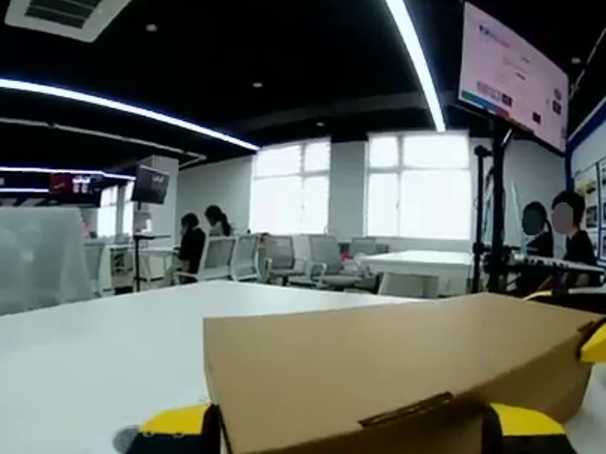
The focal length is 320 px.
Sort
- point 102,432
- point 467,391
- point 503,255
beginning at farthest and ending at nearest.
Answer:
point 503,255 → point 102,432 → point 467,391

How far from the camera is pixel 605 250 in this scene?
226.3 centimetres

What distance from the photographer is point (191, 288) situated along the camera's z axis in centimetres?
86.8

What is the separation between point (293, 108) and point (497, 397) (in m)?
4.823

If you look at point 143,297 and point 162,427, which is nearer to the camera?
point 162,427

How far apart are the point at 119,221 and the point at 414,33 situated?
18.331ft

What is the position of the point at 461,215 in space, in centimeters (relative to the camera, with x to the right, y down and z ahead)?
(243.1, -24.3, 447.1)

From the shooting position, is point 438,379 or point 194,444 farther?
point 438,379

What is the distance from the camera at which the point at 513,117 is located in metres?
0.775

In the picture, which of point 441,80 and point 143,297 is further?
point 441,80

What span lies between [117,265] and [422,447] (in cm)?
556.5

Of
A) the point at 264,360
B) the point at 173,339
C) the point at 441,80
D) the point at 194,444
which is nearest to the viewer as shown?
the point at 194,444

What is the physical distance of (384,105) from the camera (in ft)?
13.179

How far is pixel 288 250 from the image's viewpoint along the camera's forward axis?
452.1cm

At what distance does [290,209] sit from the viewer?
5.654 metres

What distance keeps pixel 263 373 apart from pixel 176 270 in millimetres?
3101

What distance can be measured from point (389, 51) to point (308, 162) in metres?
2.870

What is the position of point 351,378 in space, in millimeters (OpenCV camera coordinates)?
(19, 61, 117)

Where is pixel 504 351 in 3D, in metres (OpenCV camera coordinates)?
(0.105, 0.063, 0.132)

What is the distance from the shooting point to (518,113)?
0.777 metres

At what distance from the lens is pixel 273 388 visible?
10.8 cm

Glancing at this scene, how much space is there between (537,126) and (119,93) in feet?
13.837

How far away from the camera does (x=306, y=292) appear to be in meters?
0.830
